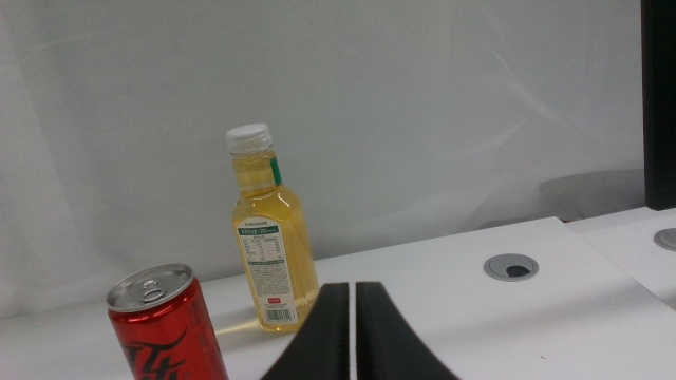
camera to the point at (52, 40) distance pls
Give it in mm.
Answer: About 508 mm from the camera.
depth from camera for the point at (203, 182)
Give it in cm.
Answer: 58.2 cm from the camera.
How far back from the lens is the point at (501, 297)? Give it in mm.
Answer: I'd estimate 474 mm.
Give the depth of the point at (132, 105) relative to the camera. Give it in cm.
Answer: It's 54.1 cm away.
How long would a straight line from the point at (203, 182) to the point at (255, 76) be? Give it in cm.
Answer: 14.3 cm or so.
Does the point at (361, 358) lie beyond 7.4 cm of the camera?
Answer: Yep.
